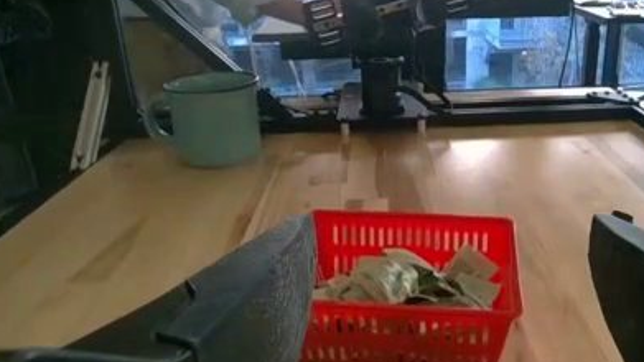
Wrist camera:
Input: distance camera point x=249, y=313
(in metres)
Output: ~0.076m
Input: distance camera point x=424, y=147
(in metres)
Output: ~0.683m
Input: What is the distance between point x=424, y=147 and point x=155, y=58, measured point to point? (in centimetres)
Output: ~40.9cm
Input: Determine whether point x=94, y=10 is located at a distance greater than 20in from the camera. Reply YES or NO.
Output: YES
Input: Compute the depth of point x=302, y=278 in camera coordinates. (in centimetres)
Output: ~9.8cm
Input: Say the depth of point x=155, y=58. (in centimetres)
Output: ~79.8cm
